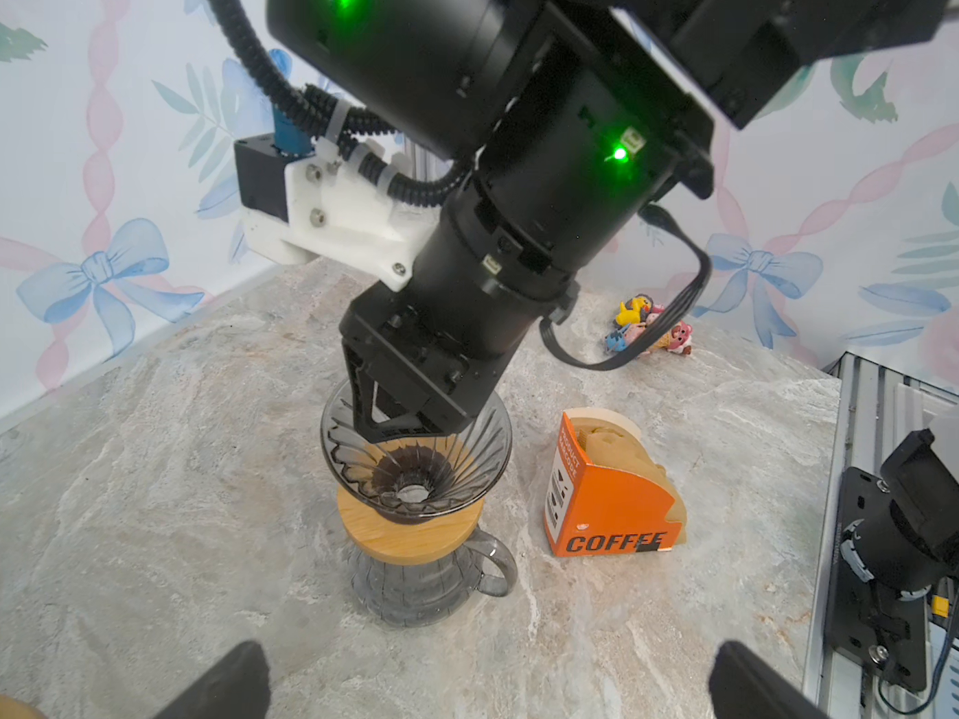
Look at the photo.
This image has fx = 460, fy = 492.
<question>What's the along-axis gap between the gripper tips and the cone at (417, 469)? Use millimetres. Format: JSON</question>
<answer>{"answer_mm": 216}</answer>
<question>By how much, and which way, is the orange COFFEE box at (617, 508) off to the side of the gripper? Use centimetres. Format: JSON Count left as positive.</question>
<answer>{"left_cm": -10.1}</answer>
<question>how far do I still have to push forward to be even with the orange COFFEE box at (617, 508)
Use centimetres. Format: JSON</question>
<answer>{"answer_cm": 23.0}</answer>
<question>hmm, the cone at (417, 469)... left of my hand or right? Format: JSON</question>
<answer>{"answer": "left"}</answer>
